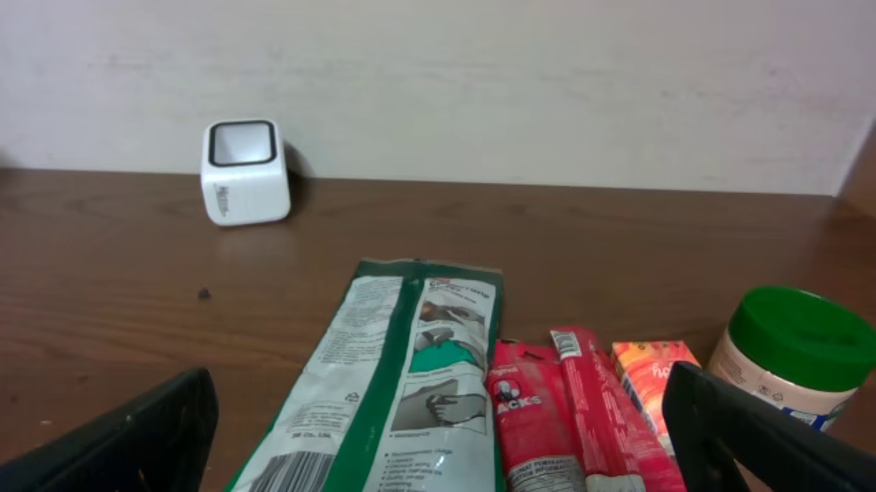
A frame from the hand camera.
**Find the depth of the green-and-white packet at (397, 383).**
I'd estimate 26.5 centimeters.

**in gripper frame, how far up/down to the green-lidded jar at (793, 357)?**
In the gripper frame, the vertical correction needed to align with the green-lidded jar at (793, 357) is 8.5 centimeters down.

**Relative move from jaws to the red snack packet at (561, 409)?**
7.5 centimeters to the right, 12.6 centimeters down and 12.5 centimeters forward in the gripper frame.

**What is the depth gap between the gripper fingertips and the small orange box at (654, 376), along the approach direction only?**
That'd be 15.5 centimeters.

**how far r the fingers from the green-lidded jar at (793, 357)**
I'd put it at 24.6 centimeters.

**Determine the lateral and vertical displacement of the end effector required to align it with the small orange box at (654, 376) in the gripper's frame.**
To line the gripper up with the small orange box at (654, 376) in its own frame, it should move 14.3 centimeters to the right and 12.6 centimeters down.

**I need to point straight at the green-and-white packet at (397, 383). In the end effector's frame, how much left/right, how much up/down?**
The sideways and vertical offset from the gripper's axis to the green-and-white packet at (397, 383) is 2.3 centimeters to the left and 11.5 centimeters down.

